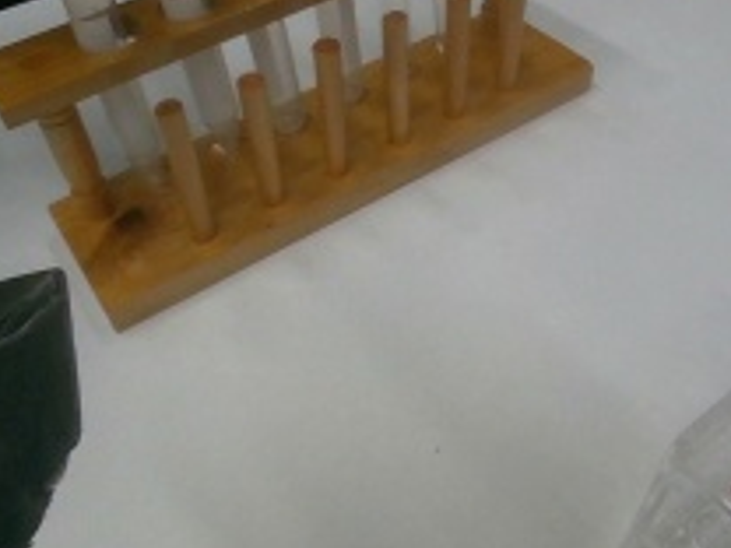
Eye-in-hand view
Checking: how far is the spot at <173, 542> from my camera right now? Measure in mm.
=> I'd estimate 228 millimeters.
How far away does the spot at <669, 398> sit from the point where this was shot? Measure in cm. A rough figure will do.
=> I'd say 25 centimeters.
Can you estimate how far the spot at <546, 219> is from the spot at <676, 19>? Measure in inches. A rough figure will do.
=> I get 7 inches.
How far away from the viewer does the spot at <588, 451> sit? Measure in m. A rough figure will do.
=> 0.24 meters.
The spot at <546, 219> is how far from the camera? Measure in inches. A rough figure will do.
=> Depth: 12 inches.
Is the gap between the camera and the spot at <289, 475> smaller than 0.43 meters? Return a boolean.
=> True
